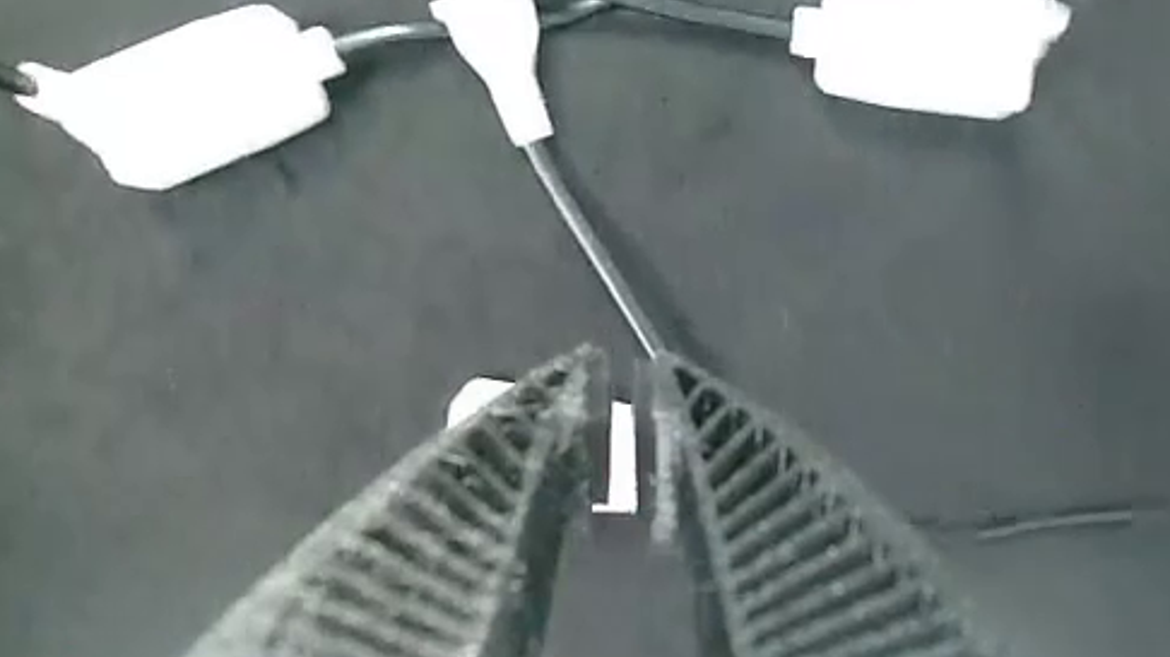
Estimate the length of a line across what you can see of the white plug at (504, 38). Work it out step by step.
True size: about 2.2 cm
Opposite edges: (452, 44), (541, 35)
Size in pixels = sqrt((541 - 452)^2 + (44 - 35)^2) = 89 px
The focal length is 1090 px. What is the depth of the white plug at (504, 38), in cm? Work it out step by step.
Distance = focal length * true size / size in pixels = 1090 * 2.2 / 89 = 26.9 cm
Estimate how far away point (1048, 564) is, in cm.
28.6
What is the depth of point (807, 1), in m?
0.283
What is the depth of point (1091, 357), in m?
0.288
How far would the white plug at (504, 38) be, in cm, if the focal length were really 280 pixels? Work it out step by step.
Distance = focal length * true size / size in pixels = 280 * 2.2 / 89 = 6.9 cm
